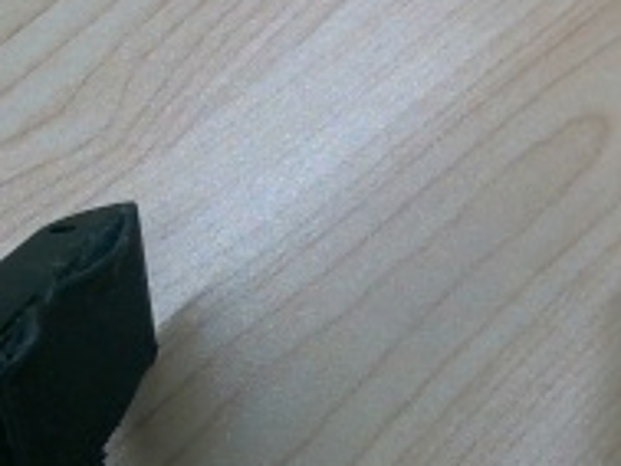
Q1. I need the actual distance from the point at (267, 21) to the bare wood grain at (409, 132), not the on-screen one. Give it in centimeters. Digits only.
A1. 3.4

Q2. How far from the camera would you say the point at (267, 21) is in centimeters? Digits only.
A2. 13.0

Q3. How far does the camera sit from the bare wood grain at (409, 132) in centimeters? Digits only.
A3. 11.7

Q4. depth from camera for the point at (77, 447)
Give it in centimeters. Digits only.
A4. 7.0

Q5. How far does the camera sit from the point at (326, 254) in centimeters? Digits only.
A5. 10.8

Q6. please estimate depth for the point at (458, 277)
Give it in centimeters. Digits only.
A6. 10.5

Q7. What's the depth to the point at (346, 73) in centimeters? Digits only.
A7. 12.3

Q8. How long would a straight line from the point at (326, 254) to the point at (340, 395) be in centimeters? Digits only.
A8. 2.2

